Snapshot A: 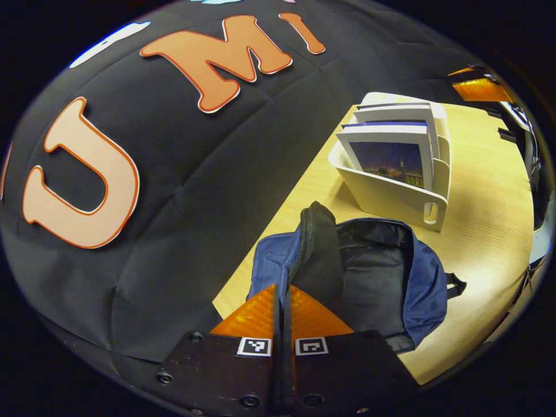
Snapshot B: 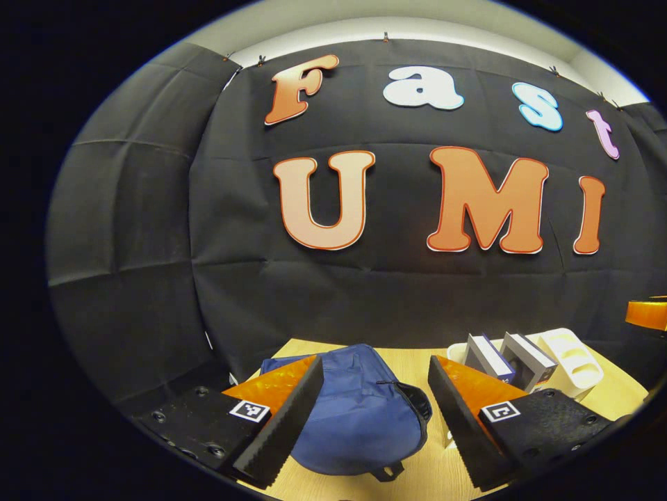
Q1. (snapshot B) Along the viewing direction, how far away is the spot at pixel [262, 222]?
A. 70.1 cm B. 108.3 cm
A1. A. 70.1 cm

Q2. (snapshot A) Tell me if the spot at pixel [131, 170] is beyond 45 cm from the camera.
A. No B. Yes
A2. A. No

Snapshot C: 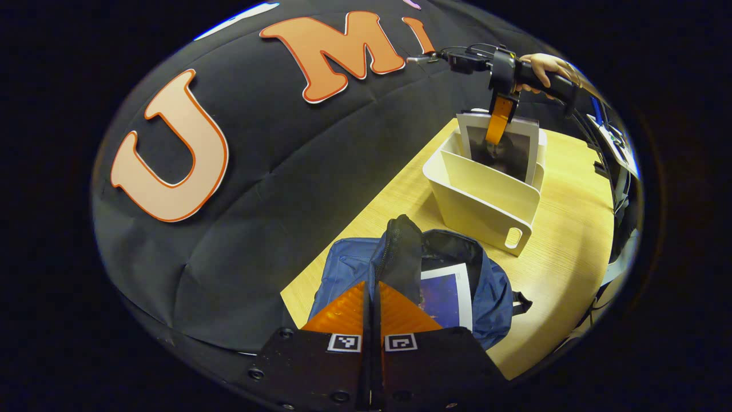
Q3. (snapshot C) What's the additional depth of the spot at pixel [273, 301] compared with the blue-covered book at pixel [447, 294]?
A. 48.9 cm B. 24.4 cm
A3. B. 24.4 cm

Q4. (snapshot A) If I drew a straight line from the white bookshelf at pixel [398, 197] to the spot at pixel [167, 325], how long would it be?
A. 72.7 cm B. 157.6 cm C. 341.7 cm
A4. A. 72.7 cm

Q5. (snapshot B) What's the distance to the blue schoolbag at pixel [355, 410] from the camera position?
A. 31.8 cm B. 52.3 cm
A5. A. 31.8 cm

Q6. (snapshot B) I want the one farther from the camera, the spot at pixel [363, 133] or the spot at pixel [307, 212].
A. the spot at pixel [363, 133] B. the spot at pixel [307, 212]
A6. B. the spot at pixel [307, 212]

